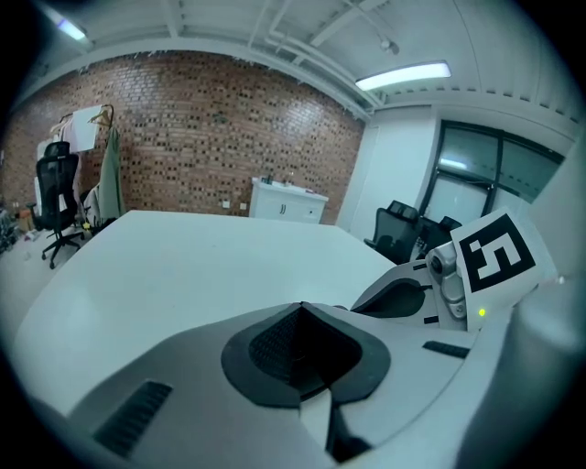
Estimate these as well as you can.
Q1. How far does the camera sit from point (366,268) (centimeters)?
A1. Looks like 33 centimeters.

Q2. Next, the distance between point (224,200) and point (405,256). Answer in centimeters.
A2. I'd say 221 centimeters.

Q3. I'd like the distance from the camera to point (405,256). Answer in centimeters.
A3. Roughly 112 centimeters from the viewpoint.

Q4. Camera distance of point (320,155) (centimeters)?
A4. The camera is 203 centimeters from point (320,155).

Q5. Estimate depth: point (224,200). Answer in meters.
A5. I'd say 1.72 meters.

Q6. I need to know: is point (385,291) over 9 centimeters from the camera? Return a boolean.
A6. true

